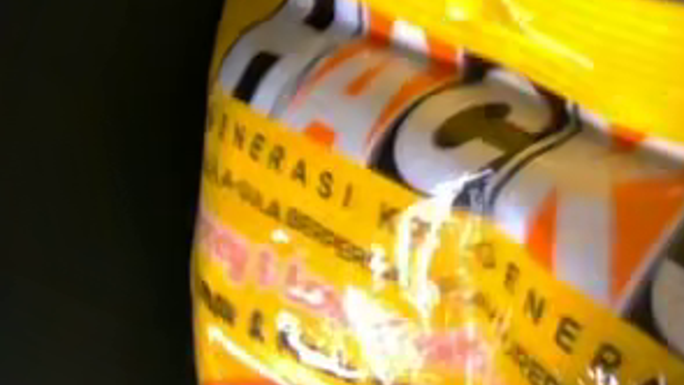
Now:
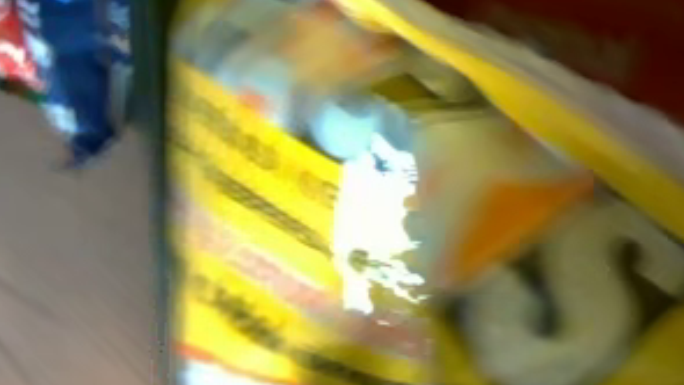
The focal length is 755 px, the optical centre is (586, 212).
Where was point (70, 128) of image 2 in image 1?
out of view
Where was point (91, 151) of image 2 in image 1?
out of view
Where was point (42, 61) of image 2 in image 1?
out of view
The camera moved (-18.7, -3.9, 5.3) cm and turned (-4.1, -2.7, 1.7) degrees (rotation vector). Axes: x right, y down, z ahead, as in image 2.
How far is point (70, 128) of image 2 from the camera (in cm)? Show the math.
Match in image 1: out of view, so can't triangulate
Depth ≈ 25.5 cm
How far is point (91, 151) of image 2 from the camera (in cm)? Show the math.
Match in image 1: out of view, so can't triangulate
Depth ≈ 25.9 cm
